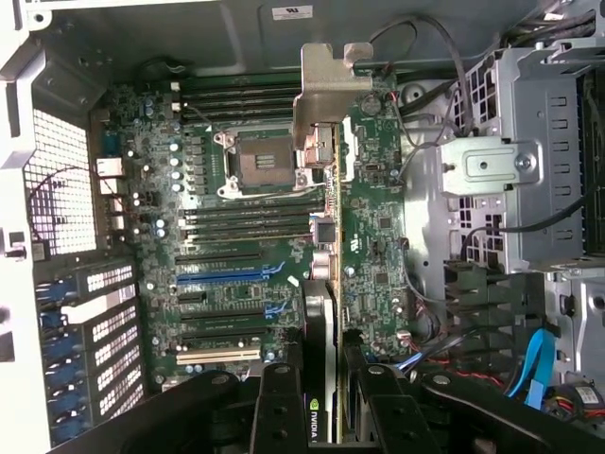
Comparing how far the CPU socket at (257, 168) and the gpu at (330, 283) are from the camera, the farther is the CPU socket.
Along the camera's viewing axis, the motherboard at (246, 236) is 15.3 inches out.
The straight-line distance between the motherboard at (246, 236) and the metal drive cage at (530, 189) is 10.5 inches.
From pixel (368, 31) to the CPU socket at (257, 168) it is 6.4 inches.
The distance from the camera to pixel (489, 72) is 12.8 inches.
